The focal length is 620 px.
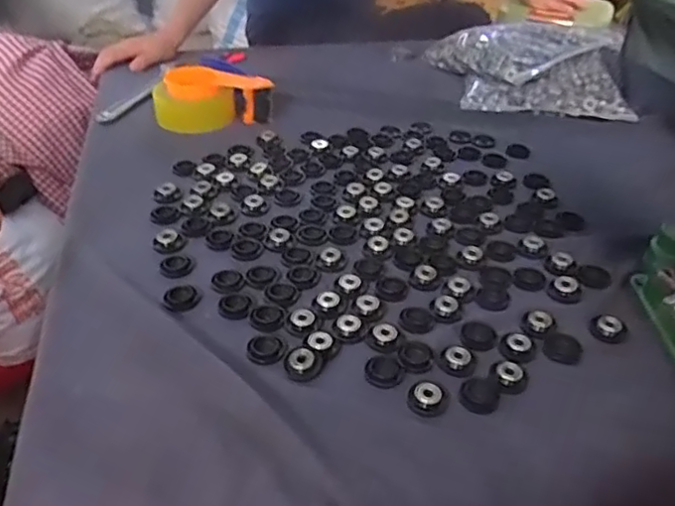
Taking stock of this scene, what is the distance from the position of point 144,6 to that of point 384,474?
2555mm

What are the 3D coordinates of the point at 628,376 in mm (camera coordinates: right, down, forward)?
(252, 107, 537)

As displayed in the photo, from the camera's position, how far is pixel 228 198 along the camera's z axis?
0.74m

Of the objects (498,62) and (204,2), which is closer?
(498,62)

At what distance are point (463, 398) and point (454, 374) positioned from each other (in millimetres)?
28

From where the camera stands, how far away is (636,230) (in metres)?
0.69

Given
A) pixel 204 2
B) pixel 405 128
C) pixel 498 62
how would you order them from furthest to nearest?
pixel 204 2 → pixel 498 62 → pixel 405 128

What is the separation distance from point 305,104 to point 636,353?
611 mm

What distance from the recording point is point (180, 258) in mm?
648

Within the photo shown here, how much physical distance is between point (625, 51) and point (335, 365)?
3.118 feet

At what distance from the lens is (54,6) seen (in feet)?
8.38

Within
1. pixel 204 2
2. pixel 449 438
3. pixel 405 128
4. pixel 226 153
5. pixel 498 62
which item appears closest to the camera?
pixel 449 438

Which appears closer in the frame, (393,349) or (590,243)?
(393,349)

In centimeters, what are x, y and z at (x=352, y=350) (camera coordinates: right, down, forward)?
(1.4, 8.7, 55.1)

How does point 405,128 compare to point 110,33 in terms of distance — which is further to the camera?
point 110,33

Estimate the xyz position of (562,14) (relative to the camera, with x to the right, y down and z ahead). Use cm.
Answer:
(59.3, -63.0, 164.0)

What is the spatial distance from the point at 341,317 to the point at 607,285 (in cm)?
28.0

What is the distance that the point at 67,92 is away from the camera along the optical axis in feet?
3.53

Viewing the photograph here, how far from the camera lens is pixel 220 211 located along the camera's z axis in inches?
28.01

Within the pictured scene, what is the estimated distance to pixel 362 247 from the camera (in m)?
0.67

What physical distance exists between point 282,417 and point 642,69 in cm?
103.2

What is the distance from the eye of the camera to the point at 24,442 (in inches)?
18.28

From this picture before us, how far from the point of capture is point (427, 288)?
623mm
